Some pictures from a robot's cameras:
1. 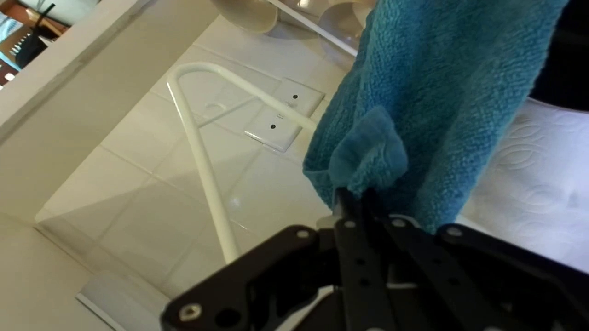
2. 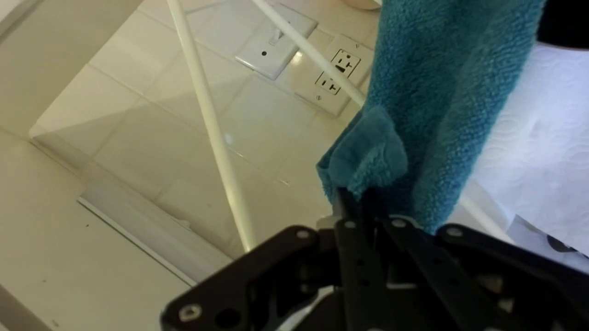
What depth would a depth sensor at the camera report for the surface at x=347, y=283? It's 3.5 in away.
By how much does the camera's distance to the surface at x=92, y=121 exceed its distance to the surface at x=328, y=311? By about 15.2 in.
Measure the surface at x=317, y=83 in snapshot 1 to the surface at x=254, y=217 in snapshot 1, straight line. Just about 9.0 in.
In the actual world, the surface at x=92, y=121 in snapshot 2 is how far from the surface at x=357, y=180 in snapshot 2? Approximately 17.7 in.
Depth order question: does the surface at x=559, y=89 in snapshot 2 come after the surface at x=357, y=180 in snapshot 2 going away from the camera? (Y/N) Y.
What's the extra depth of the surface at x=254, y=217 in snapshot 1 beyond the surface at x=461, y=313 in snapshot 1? The surface at x=254, y=217 in snapshot 1 sits 14.0 in further back.
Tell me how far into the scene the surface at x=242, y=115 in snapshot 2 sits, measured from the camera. Estimated at 18.2 in.
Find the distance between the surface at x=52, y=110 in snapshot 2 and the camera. I'd estimate 19.1 in.
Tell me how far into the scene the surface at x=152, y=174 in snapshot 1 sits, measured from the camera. Maybe 18.7 in.
